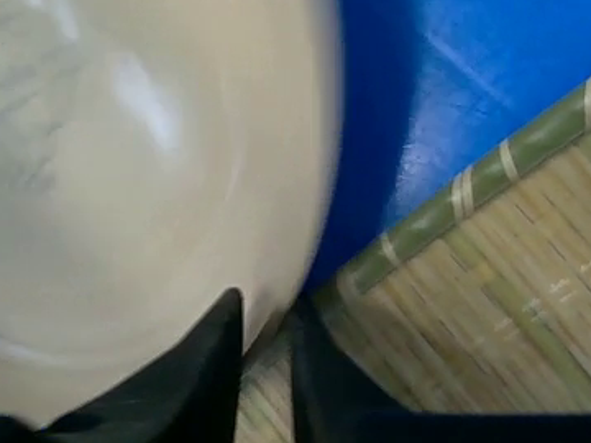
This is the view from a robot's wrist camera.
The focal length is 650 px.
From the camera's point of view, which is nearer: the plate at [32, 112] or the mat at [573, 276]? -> The nearer one is the mat.
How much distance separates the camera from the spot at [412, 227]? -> Maybe 14.4 centimetres.
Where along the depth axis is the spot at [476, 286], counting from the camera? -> 14.3 centimetres.
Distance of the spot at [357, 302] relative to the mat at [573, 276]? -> I get 4.8 centimetres.
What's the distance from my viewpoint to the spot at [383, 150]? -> Somewhere near 15.2 centimetres.
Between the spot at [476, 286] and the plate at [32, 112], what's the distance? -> I get 12.4 centimetres.
